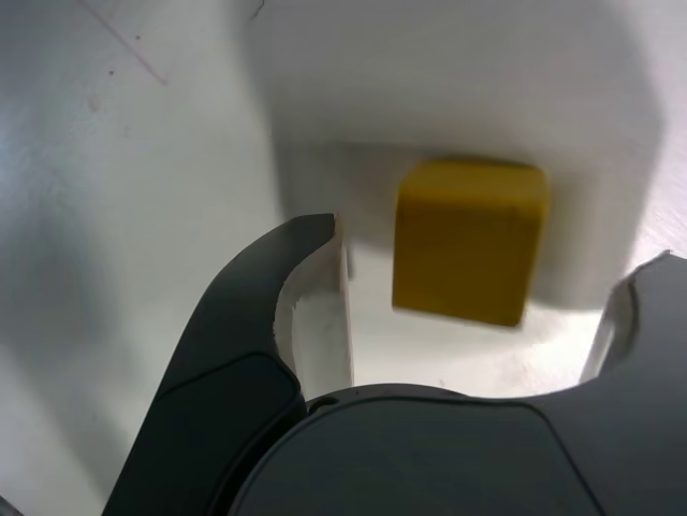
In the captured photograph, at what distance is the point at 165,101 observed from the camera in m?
0.173

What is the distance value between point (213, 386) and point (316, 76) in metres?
0.116

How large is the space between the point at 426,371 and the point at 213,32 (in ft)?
0.542

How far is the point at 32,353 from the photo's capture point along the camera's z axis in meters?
0.307

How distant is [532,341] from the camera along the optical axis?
0.166 metres

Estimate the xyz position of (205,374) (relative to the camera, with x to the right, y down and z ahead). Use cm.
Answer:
(-2.3, 2.0, 7.2)

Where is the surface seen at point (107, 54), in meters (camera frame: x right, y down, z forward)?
(-0.098, -0.086, 0.174)

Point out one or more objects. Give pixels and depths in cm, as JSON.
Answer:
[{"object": "yellow cube", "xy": [469, 242], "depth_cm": 11.8}]

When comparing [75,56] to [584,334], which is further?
[75,56]

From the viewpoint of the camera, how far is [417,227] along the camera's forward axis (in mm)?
121

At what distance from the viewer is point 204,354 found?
7.6 cm

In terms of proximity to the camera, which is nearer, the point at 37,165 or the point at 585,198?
the point at 585,198

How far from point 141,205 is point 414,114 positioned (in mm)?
139

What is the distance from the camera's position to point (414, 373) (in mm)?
196

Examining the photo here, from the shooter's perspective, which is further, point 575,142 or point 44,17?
point 44,17

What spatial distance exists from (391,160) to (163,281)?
140 millimetres

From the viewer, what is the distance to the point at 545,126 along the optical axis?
0.129 meters

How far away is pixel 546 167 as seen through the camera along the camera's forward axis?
0.134 m
